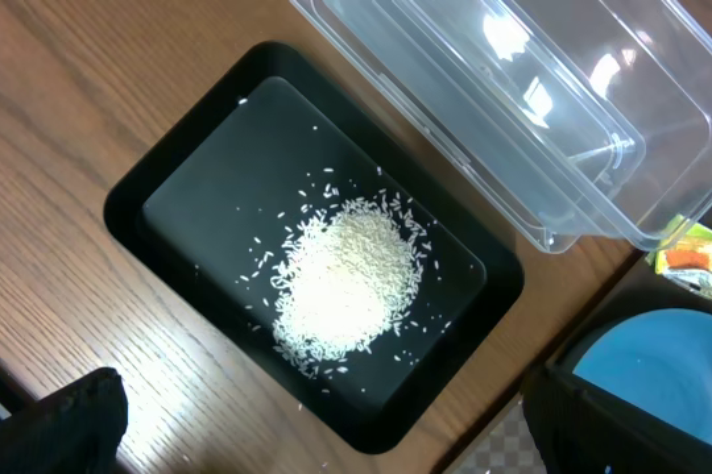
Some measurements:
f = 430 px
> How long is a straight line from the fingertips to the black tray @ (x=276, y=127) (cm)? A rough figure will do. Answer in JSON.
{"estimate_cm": 28}
